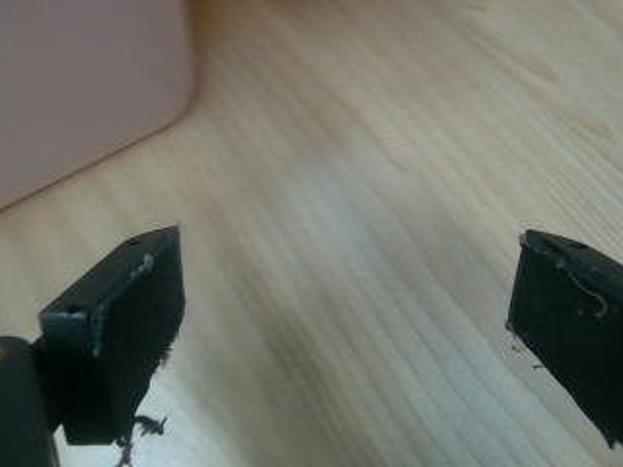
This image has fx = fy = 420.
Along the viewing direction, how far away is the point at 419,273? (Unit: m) 0.163 m
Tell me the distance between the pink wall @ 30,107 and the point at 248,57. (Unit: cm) 9.3 cm
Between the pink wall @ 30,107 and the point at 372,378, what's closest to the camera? the pink wall @ 30,107
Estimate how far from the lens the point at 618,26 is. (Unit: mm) 221 mm
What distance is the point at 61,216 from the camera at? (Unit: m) 0.152 m
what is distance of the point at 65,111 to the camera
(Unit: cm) 13.1 cm
